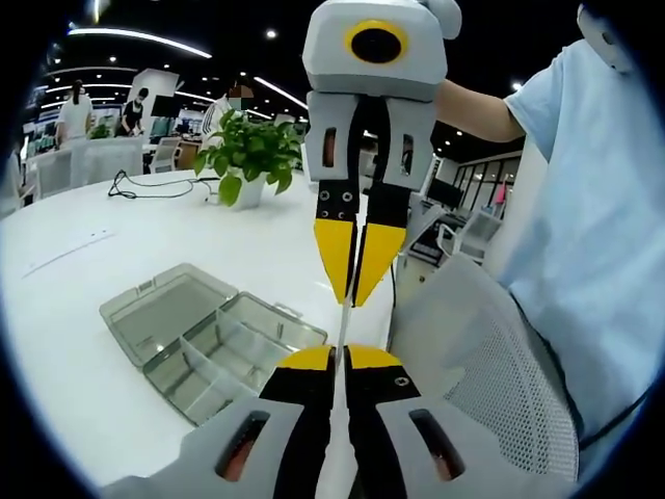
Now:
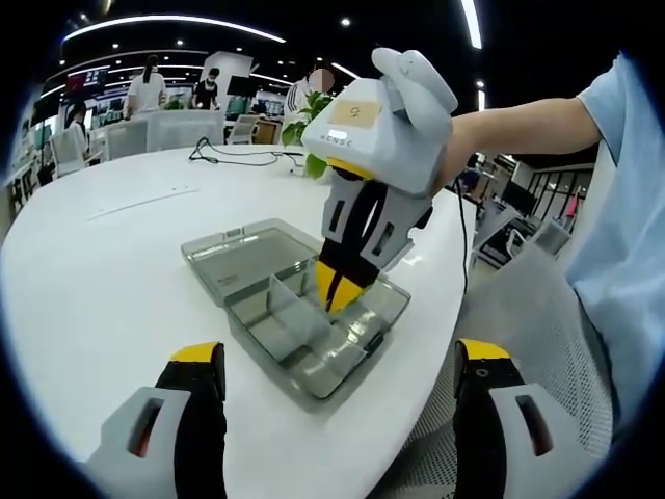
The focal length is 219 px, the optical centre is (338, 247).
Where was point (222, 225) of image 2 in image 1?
[139, 274]
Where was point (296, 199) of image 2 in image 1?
[210, 232]
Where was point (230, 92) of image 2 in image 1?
[154, 113]
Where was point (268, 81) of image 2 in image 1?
[192, 99]
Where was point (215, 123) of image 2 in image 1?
[136, 150]
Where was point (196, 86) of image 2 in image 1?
[125, 107]
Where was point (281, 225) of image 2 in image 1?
[191, 270]
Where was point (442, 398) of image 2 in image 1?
hidden
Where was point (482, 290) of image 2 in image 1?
[414, 303]
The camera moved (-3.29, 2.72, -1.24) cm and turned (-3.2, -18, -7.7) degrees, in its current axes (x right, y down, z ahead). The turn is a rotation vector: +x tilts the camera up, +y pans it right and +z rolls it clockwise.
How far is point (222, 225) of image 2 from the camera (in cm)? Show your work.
Match in image 1: (139, 274)
Lens distortion: too large to triangulate
Estimated depth ≈ 33.6 cm
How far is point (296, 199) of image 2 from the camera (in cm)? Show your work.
Match in image 1: (210, 232)
Lens distortion: too large to triangulate
Estimated depth ≈ 51.3 cm
